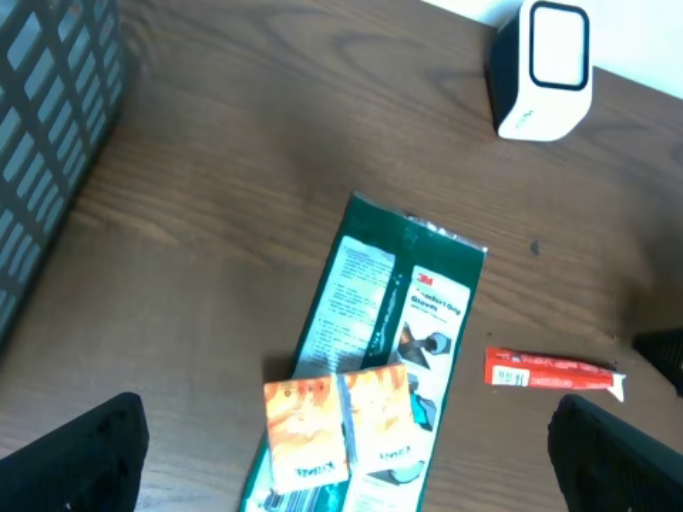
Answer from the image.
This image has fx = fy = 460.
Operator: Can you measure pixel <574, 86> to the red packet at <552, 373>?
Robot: ~29 centimetres
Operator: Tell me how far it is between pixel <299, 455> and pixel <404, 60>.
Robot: roughly 41 centimetres
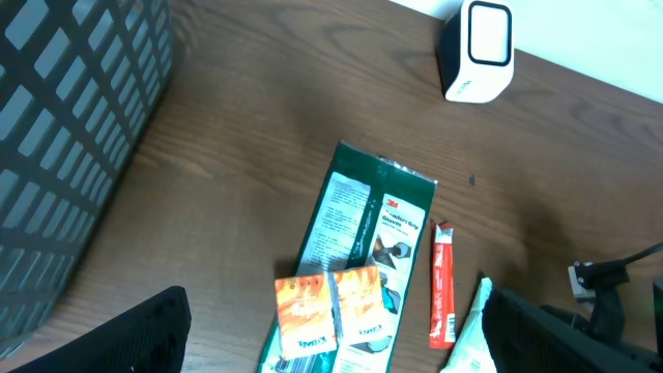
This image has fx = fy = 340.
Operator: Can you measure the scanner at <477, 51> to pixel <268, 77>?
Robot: ~28 centimetres
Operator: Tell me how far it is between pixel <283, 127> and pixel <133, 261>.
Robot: roughly 22 centimetres
